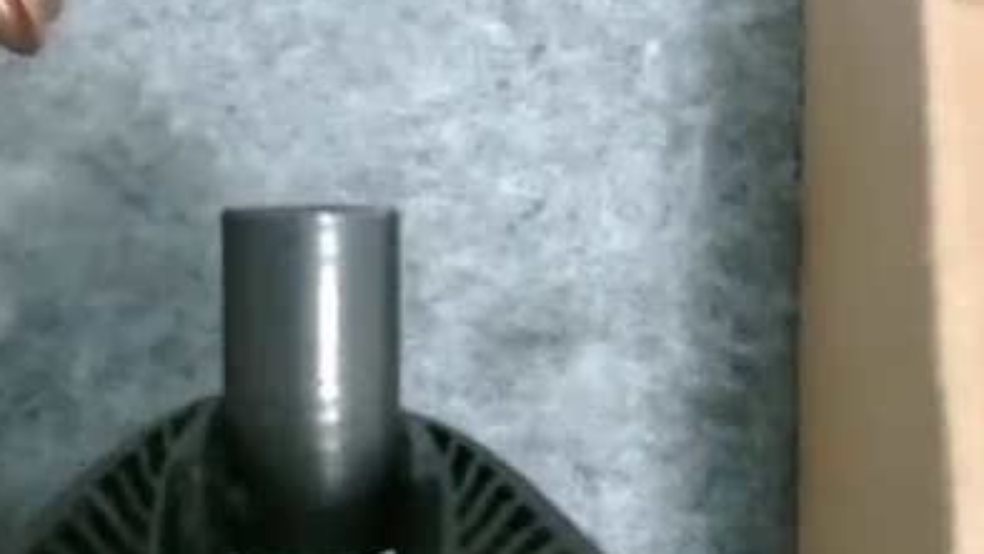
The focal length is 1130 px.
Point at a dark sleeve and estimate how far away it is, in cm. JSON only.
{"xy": [309, 379], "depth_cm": 11.4}
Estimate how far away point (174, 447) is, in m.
0.113
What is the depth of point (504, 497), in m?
0.111
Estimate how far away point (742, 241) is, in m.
0.184
